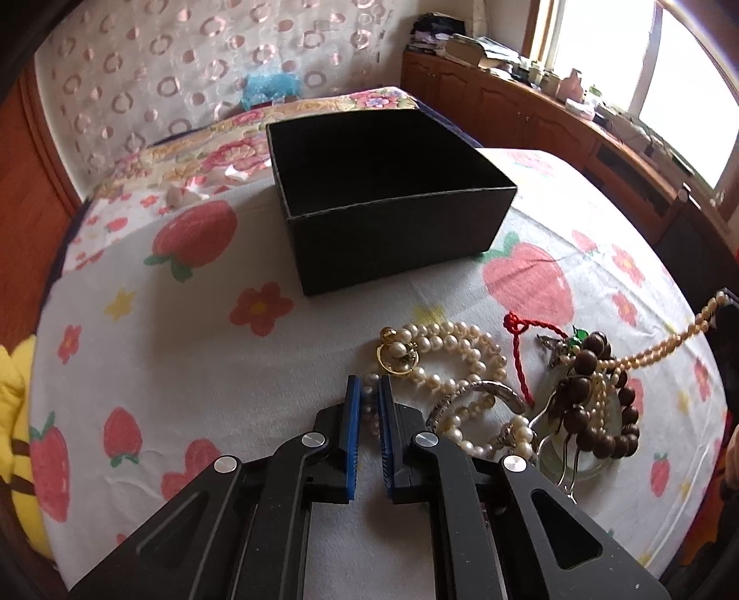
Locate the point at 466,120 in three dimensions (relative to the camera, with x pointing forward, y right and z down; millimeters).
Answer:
(1308, 568, -1130)

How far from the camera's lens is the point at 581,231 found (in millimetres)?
210

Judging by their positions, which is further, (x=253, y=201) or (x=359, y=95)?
(x=359, y=95)

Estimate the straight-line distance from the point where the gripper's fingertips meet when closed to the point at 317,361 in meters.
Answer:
0.028

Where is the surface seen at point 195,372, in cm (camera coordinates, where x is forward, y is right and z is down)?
(12.5, -9.0, 3.0)

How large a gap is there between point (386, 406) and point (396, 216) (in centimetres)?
8.1

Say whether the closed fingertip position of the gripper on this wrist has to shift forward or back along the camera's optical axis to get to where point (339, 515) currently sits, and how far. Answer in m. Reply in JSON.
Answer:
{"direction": "back", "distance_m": 0.034}

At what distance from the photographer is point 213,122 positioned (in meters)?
1.302

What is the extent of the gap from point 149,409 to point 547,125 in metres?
1.519

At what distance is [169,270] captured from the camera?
0.159 m

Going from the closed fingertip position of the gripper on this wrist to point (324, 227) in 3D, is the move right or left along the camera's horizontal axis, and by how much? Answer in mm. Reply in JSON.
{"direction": "left", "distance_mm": 18}

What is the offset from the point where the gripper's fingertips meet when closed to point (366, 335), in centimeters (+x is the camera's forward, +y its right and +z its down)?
(1.2, -0.1, -2.4)

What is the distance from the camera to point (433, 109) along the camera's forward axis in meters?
1.485

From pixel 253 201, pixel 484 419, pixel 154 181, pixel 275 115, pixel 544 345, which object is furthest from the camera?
pixel 275 115

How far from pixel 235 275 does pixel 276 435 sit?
0.320 ft

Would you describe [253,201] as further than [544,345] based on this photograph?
Yes

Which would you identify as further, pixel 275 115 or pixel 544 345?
pixel 275 115

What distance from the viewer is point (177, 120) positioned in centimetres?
114.6

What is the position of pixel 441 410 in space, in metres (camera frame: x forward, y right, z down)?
(0.116, 0.031, 0.042)

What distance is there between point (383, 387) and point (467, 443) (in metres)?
0.045

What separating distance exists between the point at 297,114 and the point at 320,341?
114.0cm

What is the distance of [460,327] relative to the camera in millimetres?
143

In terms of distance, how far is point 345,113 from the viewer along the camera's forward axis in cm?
17.3

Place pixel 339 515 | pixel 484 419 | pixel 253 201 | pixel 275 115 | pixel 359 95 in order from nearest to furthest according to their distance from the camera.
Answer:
1. pixel 339 515
2. pixel 484 419
3. pixel 253 201
4. pixel 275 115
5. pixel 359 95

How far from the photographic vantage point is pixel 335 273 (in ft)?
0.461

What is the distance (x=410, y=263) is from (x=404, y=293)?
1.7 centimetres

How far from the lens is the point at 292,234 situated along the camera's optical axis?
11.0 centimetres
